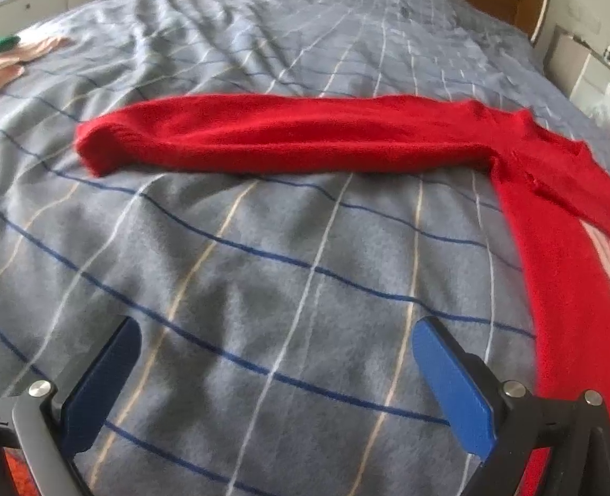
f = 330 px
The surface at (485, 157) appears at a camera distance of 0.237 m.
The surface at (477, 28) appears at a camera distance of 1.035 m.
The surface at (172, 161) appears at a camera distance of 0.171 m.
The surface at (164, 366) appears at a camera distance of 0.113 m.
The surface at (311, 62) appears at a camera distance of 0.331 m.
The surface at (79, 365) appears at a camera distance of 0.068 m.
